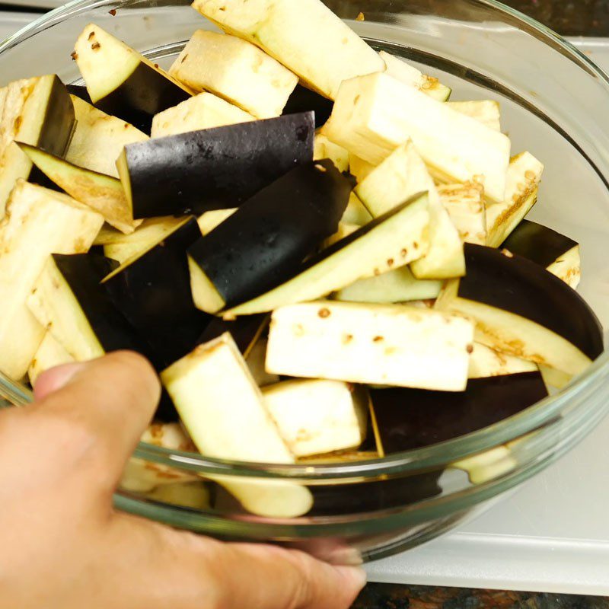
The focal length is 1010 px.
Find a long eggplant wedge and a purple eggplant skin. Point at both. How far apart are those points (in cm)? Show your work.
Long eggplant wedge: pixel (370, 345), depth ≈ 35.0 cm
Purple eggplant skin: pixel (215, 165), depth ≈ 37.4 cm
Offset in the image plane ≈ 8.6 cm
Depth offset = 37.4 - 35.0 = 2.4 cm
Total distance = √(offset in the image plane² + depth offset²) = √(8.6² + 2.4²) = 8.9 cm
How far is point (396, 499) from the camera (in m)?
0.33
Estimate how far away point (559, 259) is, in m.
0.41
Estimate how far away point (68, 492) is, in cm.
26.7
